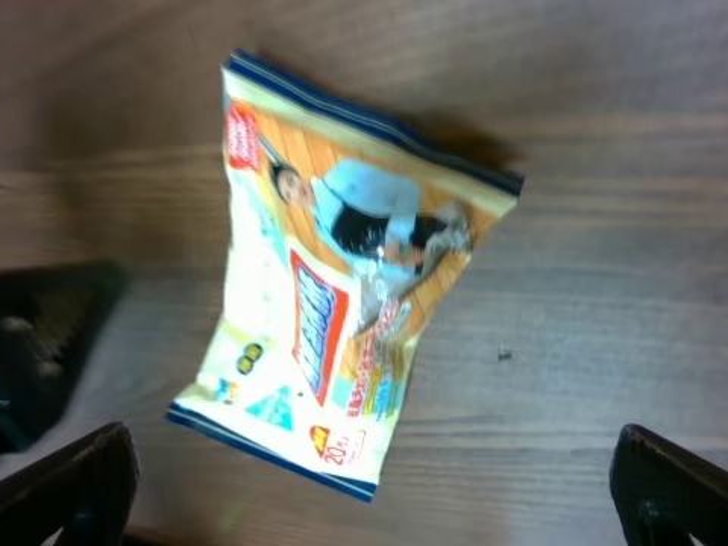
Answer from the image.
Input: Checking: how far is pixel x=671, y=320 from my camera right now in centimetres? Roughly is fine. Spell it out.
Output: Twenty-two centimetres.
Input: How far off is pixel x=583, y=298 from whoever took this picture in centimetres? Roughly is fine. Spell it out.
Output: Twenty-three centimetres.
Input: I want to know how far pixel x=433, y=208 is from the camera. Measure in centimetres. Roughly is fine. Spell it out.
Output: Twenty centimetres.
Input: camera to pixel x=305, y=169 distance pls
Measure in centimetres. Roughly is fine. Spell it out.
Output: Twenty centimetres.
Input: depth of pixel x=184, y=100
Measure in centimetres. Roughly is fine. Spell it out.
Output: Twenty-six centimetres.
Input: What's the extra depth of pixel x=463, y=379 beyond pixel x=345, y=181 in centimetres? Roughly is fine. Spell it out.
Output: Seven centimetres.
Input: What is the true 3D distance from pixel x=345, y=181 to pixel x=671, y=320 in centimetres? Roughly is fine. Spell it out.
Output: Sixteen centimetres.
